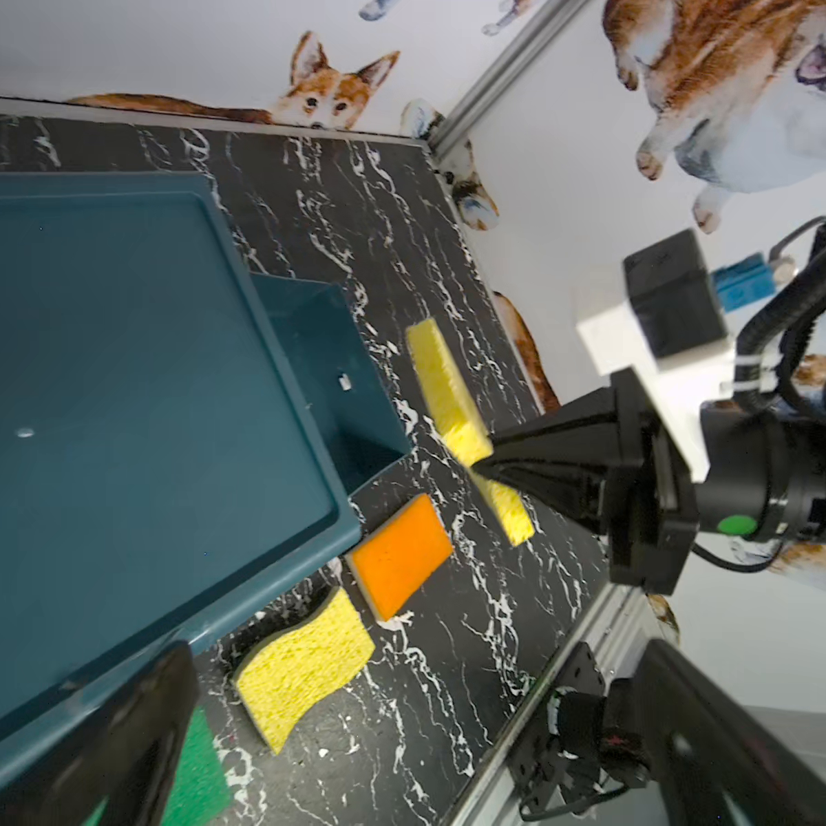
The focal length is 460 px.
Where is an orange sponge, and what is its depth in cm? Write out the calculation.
Location: (392, 563)
Edge pixels: (362, 592), (442, 525)
Span in pixels = √((442 − 362)² + (592 − 525)²) = 104 px
Actual span ≈ 11.3 cm
Distance = focal length × actual span / span in pixels = 460 × 11.3 / 104 = 50.0 cm
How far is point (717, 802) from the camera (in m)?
0.08
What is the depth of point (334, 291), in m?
0.47
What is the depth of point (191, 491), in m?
0.18
